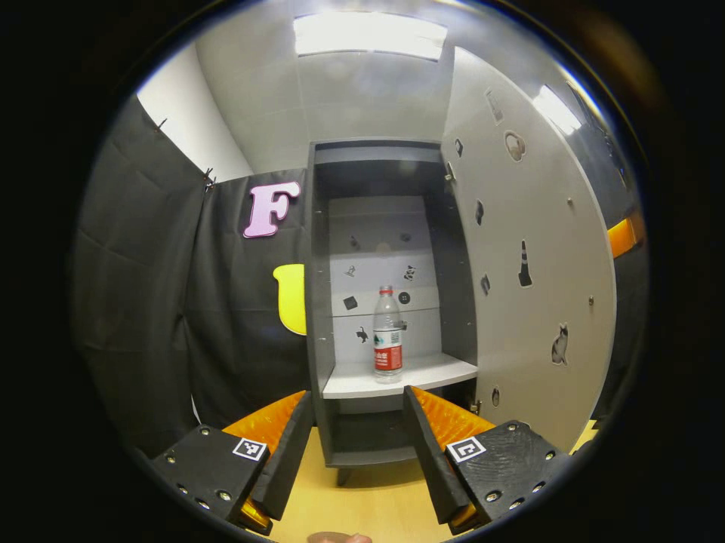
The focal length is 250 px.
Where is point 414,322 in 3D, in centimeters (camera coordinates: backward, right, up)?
(-75.2, 17.2, -18.8)

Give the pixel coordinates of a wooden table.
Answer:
[366, 501]

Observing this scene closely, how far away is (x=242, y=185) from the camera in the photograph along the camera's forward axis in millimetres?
1169

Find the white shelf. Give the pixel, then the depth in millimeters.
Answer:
(430, 372), 505 millimeters

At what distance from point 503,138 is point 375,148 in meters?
0.345

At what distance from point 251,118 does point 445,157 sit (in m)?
2.560

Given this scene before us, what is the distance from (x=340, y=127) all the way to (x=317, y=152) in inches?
87.62

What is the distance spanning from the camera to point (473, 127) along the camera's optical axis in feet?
1.181

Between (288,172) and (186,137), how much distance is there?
1.305 m

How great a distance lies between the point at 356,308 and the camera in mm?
762

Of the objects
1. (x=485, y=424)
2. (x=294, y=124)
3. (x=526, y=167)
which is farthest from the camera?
(x=294, y=124)

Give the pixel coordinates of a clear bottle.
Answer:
[388, 336]

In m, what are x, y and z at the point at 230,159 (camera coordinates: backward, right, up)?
(-2.211, -1.535, 1.506)

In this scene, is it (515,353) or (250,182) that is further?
(250,182)

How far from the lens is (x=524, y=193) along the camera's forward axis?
0.902 feet

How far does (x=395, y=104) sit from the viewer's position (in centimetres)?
186.6

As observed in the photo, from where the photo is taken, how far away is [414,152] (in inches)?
21.48

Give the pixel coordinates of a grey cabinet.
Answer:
[322,302]

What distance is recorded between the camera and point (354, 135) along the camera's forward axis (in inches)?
92.00

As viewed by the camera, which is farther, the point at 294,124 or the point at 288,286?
the point at 294,124

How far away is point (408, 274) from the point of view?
78.8 cm
